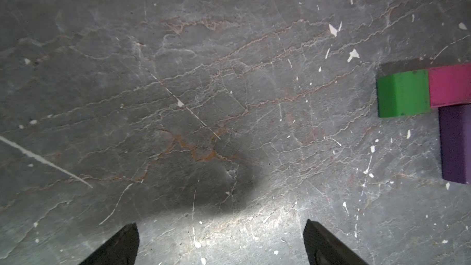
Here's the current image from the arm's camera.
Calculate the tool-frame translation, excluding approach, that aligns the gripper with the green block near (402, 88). Right: 13.3 centimetres / up: 6.0 centimetres.
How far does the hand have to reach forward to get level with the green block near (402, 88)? 6.6 centimetres.
